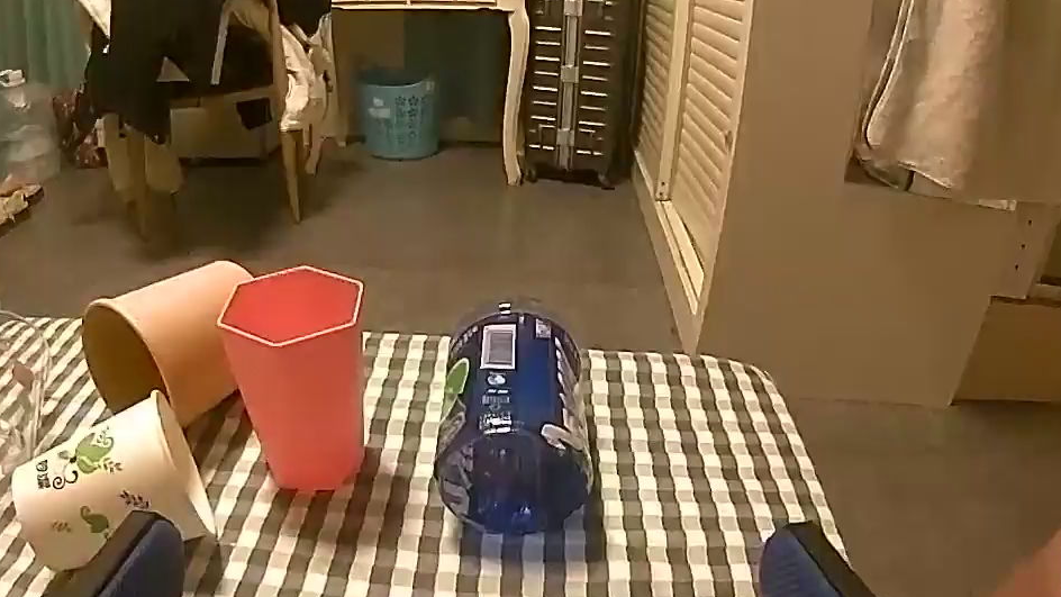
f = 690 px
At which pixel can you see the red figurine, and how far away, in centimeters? Red figurine not found
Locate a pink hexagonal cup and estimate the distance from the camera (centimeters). x=299, y=377, 28.5 centimeters
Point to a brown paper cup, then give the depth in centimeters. x=162, y=337, 31.3 centimeters
